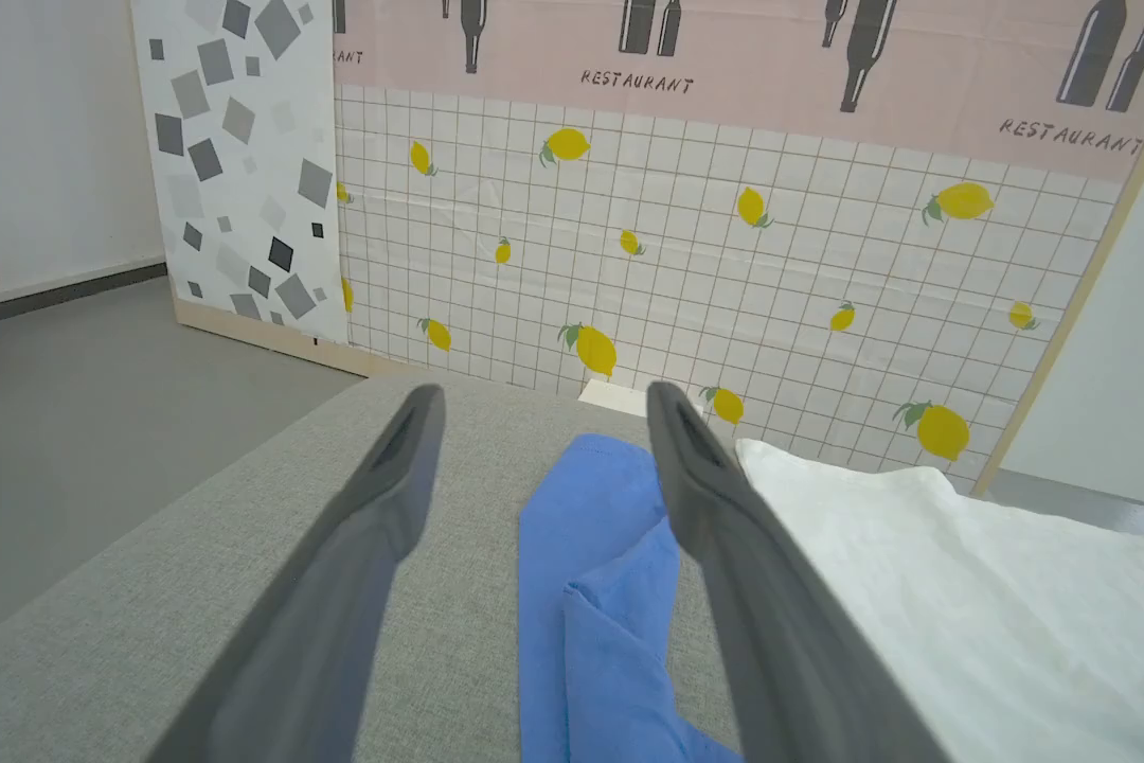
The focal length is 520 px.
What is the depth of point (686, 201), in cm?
86.4
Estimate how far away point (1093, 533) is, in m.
0.374
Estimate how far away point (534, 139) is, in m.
0.912
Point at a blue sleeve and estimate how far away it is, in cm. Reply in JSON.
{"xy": [590, 572], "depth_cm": 29.4}
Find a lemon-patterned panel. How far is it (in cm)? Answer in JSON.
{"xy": [696, 265], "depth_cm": 89.6}
